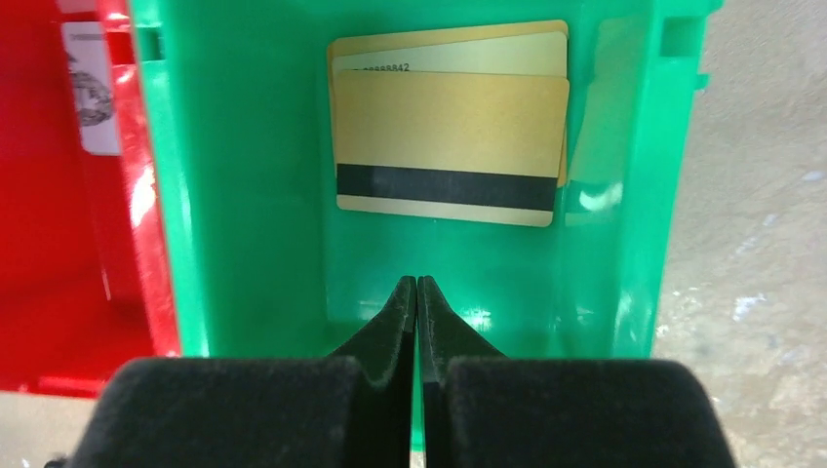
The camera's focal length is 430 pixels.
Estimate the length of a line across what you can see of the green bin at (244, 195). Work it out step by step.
Physical size ≈ 12.3 cm
Edge pixels: (160, 178), (678, 178)
Size in the image = 678 − 160 = 518 px
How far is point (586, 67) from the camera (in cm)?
13.8
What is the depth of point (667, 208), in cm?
9.5
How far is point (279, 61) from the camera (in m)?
0.14
